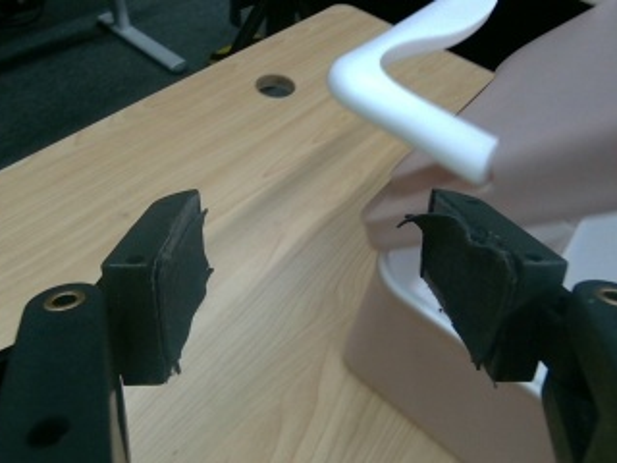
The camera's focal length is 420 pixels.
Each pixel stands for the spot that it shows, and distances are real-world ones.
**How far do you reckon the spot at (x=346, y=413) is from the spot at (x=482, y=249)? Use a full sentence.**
Taking depth into account, the spot at (x=346, y=413) and the spot at (x=482, y=249) are 24.2 cm apart.

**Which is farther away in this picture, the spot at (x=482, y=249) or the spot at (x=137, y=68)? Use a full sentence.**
Comparing the spot at (x=482, y=249) with the spot at (x=137, y=68), the object at greater depth is the spot at (x=137, y=68).

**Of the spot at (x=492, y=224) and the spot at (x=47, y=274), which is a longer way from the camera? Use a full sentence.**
Of the spot at (x=492, y=224) and the spot at (x=47, y=274), the more distant from the viewpoint is the spot at (x=47, y=274).

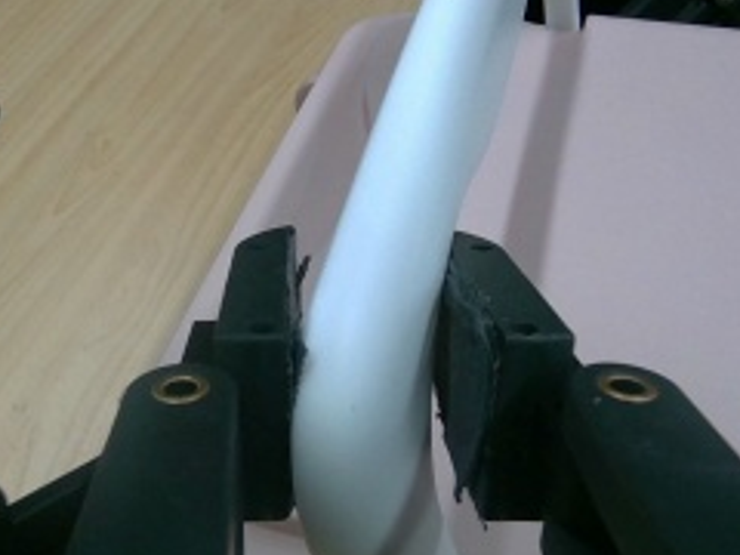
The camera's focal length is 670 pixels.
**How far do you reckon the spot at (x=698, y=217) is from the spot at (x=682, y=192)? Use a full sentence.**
Taking depth into account, the spot at (x=698, y=217) and the spot at (x=682, y=192) are 1.1 cm apart.

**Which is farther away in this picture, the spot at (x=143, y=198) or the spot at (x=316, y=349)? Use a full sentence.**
Comparing the spot at (x=143, y=198) with the spot at (x=316, y=349), the object at greater depth is the spot at (x=143, y=198).

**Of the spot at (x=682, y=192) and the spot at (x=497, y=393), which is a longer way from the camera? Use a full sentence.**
Of the spot at (x=682, y=192) and the spot at (x=497, y=393), the more distant from the viewpoint is the spot at (x=682, y=192).

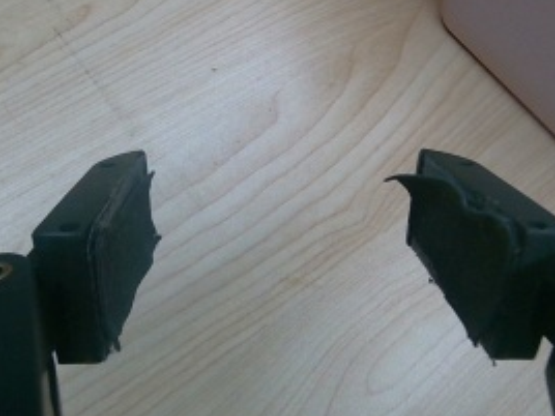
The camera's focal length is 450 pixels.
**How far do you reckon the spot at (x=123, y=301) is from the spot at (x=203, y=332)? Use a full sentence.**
Taking depth into account, the spot at (x=123, y=301) and the spot at (x=203, y=332) are 9.6 cm apart.

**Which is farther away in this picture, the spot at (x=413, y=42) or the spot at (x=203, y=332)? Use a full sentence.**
Comparing the spot at (x=413, y=42) with the spot at (x=203, y=332), the object at greater depth is the spot at (x=413, y=42).

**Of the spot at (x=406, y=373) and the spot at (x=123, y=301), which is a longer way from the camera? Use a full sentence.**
Of the spot at (x=406, y=373) and the spot at (x=123, y=301), the more distant from the viewpoint is the spot at (x=406, y=373).

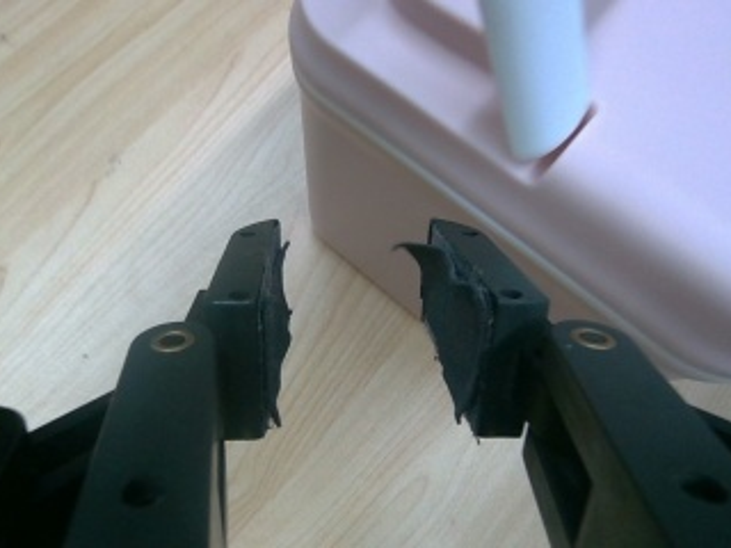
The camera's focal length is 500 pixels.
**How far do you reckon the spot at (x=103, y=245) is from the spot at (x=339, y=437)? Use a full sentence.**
Taking depth into account, the spot at (x=103, y=245) and the spot at (x=339, y=437) are 15.5 cm apart.

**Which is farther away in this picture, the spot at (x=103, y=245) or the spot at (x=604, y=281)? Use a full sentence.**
Comparing the spot at (x=103, y=245) with the spot at (x=604, y=281), the object at greater depth is the spot at (x=103, y=245).

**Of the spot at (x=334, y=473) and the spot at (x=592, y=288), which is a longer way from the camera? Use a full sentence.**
Of the spot at (x=334, y=473) and the spot at (x=592, y=288), the more distant from the viewpoint is the spot at (x=334, y=473).

